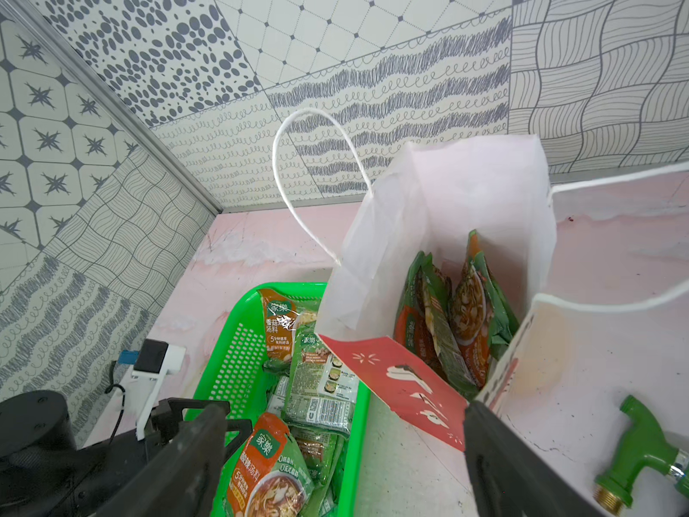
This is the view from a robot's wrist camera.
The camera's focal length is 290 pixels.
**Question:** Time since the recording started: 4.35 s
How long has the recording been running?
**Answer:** It has been running for 4.35 s.

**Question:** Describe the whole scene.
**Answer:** A green plastic basket and an open white and red bag with white handles sit on a pale pinkish surface, both holding colourful food packets. A green tap-like object lies at the right, and patterned grey and white panels stand behind. Dark gripper parts show along the bottom edge, with another black mechanical device at the lower left.

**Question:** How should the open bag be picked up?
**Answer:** Lift it gently by its white handles, keeping it upright so the packets stay inside.

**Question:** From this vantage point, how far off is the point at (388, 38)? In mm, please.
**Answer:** 425mm

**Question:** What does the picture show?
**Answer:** It shows a robot gripper's view of food packets in a green basket and in an open white and red bag.

